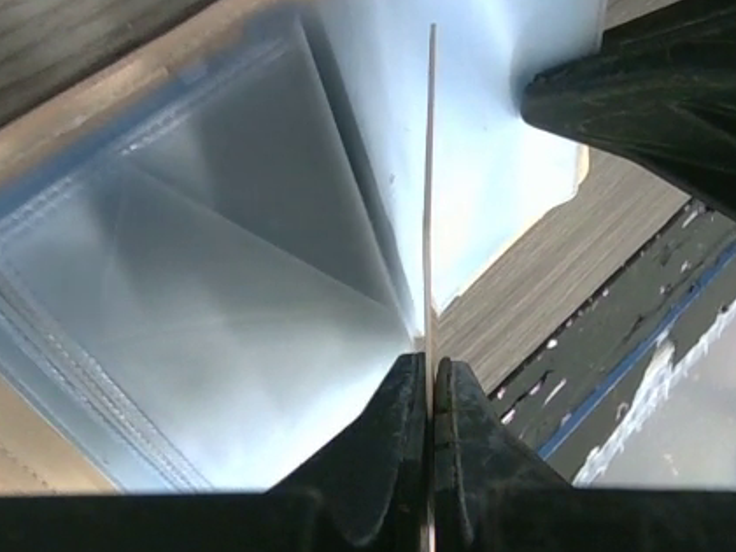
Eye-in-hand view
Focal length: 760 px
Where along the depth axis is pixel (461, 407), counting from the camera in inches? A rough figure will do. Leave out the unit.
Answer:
4
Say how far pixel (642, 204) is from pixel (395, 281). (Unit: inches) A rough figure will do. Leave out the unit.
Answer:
5
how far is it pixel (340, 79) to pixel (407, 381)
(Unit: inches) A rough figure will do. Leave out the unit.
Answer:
2
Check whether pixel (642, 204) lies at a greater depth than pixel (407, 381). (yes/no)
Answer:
Yes.
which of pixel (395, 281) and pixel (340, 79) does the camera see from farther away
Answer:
pixel (395, 281)
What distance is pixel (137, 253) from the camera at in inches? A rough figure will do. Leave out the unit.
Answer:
5
